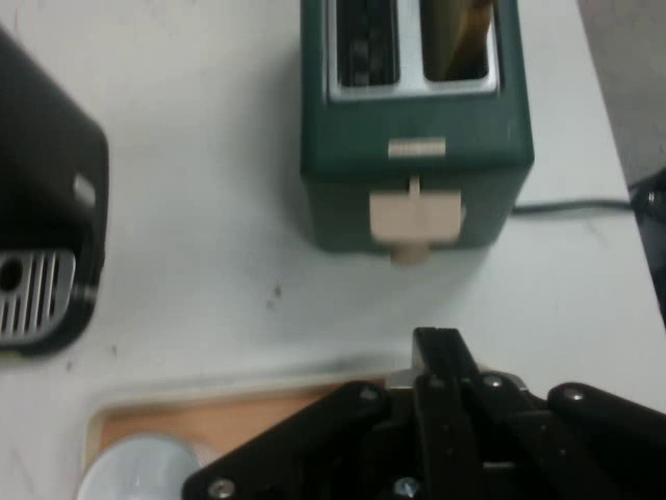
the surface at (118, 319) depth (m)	0.494
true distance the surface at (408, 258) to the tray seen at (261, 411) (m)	0.157
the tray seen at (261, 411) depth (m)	0.465
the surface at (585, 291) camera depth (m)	0.472
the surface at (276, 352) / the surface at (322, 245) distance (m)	0.089
